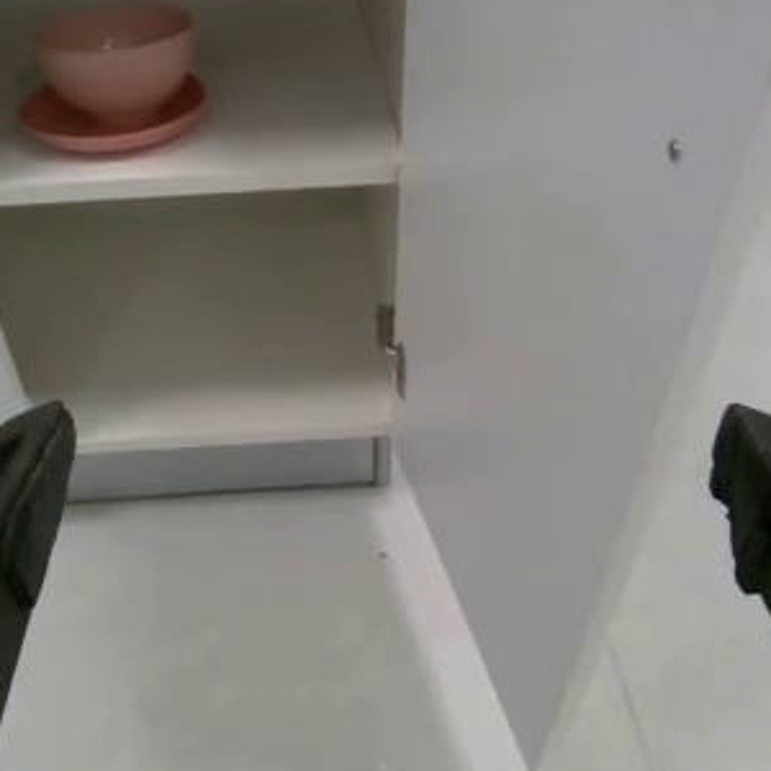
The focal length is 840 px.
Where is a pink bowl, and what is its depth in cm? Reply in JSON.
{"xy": [106, 60], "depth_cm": 67.3}
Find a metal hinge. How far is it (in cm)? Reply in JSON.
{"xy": [391, 348], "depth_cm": 79.1}
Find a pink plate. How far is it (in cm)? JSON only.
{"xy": [62, 127], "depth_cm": 70.7}
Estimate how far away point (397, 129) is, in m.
0.702
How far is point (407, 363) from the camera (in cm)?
75.5
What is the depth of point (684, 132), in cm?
30.9
